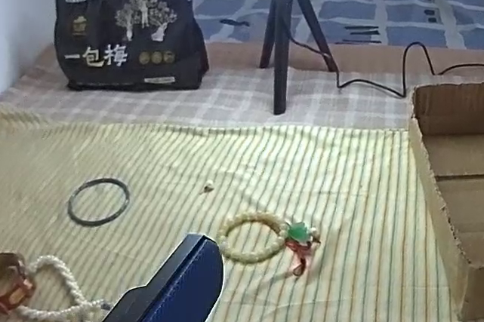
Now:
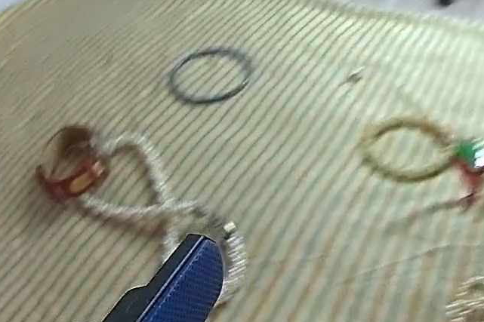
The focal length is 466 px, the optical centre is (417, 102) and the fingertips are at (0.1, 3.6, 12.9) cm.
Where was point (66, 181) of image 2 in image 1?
[5, 296]
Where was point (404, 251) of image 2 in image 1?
[255, 314]
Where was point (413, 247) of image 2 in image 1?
[261, 311]
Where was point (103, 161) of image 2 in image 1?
[30, 278]
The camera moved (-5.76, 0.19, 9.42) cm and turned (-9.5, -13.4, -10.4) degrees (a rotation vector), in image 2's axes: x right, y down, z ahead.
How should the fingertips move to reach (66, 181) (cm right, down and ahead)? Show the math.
Match in image 1: (5, 296)
Lens distortion: too large to triangulate
Depth by eye ≈ 23.4 cm
Right of the camera ≈ -22.7 cm
Down from the camera ≈ 5.1 cm
Offset = (right, down, depth) − fingertips = (-22.7, 5.1, 23.4) − (0.1, 3.6, 12.9) = (-22.8, 1.5, 10.5) cm
If I closed now, would that point be between the fingertips? no
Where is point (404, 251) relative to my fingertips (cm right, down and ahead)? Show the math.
Match in image 1: (255, 314)
Lens distortion: too large to triangulate
Depth by eye ≈ 25.2 cm
Right of the camera ≈ -0.8 cm
Down from the camera ≈ 8.4 cm
Offset = (right, down, depth) − fingertips = (-0.8, 8.4, 25.2) − (0.1, 3.6, 12.9) = (-0.9, 4.8, 12.3) cm
If I closed now, would that point be between the fingertips? no
